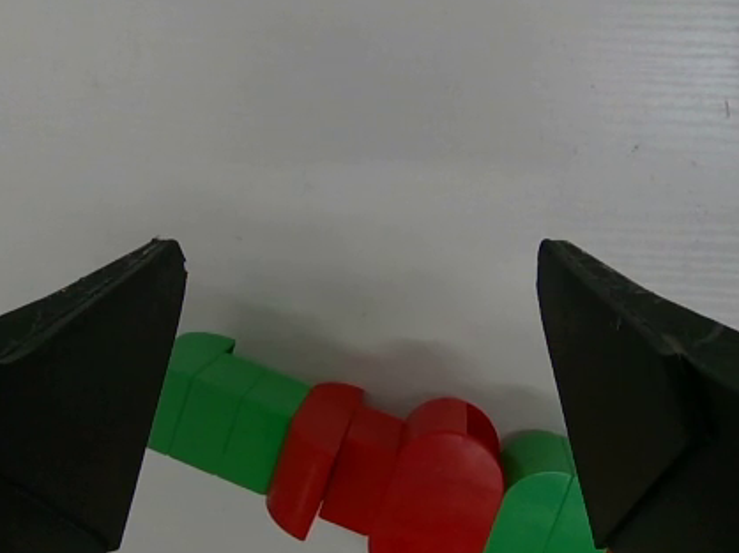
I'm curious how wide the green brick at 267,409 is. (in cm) about 1.9 centimeters
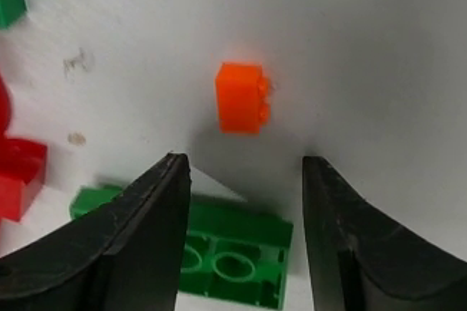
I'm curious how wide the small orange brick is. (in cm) about 1.2 centimeters
